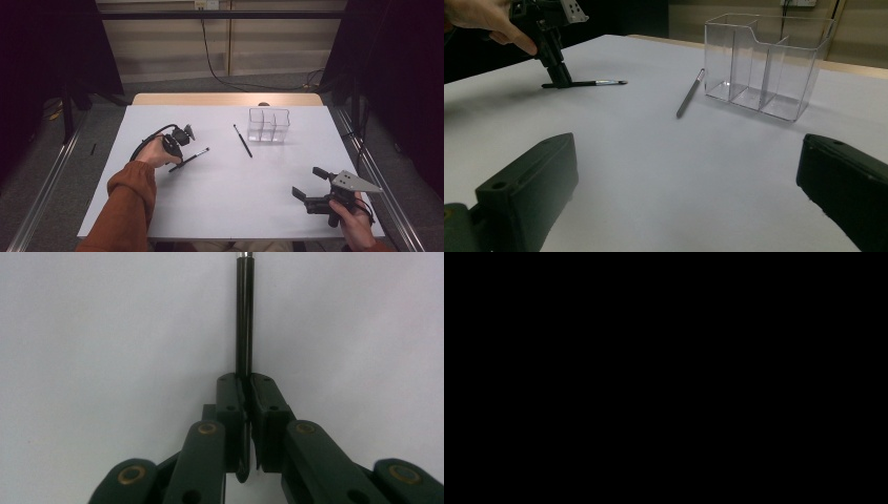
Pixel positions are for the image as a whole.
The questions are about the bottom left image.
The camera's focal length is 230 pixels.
[request] Let me know whether the slim glossy black brush near column 243, row 319 is farther from the camera than 5.7 centimeters.
[reply] Yes.
[request] Where along the depth axis is pixel column 404, row 291, counting from the camera? Answer in centimetres. Just the number.
[reply] 10.5
[request] what depth is pixel column 364, row 333 at
Answer in centimetres. Just the number.
[reply] 10.7
[request] What depth does the camera see pixel column 274, row 272 at? Answer in centimetres. Just the number.
[reply] 9.9
[request] From this vantage point, how far off is pixel column 259, row 293? Answer in centimetres. Just the number.
[reply] 10.1
[request] I'd like the distance from the camera to pixel column 257, row 362. Answer in centimetres. Just the number.
[reply] 10.6
[request] Based on this photo, what's the distance between the slim glossy black brush near column 243, row 319 and pixel column 259, row 293? Answer in centimetres. Just the number.
[reply] 1.4
[request] What distance is pixel column 253, row 452 from the camera at? Answer in centimetres. Just the number.
[reply] 10.0
